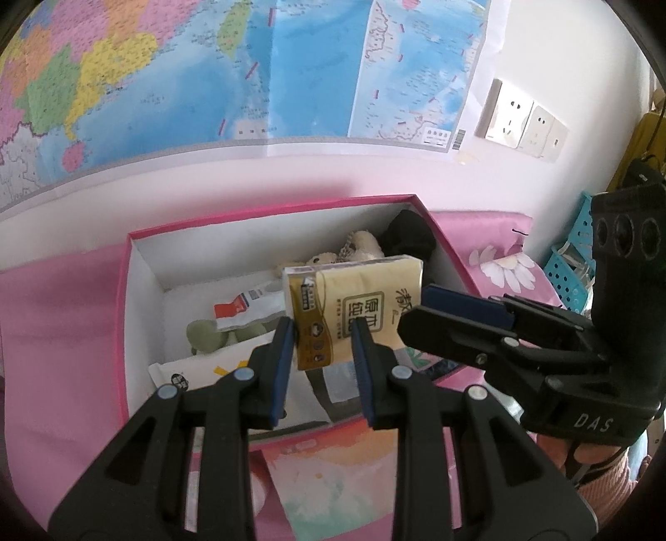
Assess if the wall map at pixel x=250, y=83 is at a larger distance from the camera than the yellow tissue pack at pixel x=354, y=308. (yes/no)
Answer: Yes.
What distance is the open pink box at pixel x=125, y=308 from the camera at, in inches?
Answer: Roughly 5.7 in.
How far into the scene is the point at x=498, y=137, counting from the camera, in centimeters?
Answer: Roughly 24.8 cm.
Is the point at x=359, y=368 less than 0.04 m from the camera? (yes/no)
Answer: No.
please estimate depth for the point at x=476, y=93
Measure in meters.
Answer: Roughly 0.202 m.
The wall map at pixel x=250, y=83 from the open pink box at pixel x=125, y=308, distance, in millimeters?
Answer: Roughly 195 mm.
